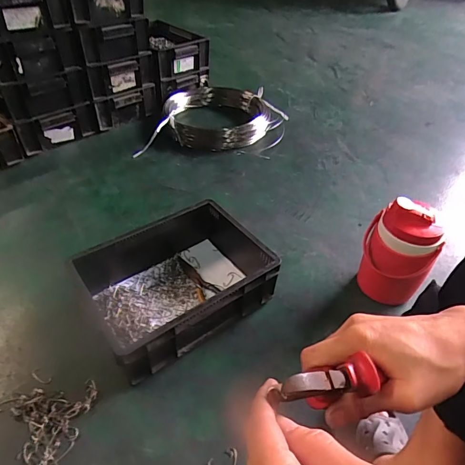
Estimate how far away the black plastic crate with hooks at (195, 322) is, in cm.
73.3
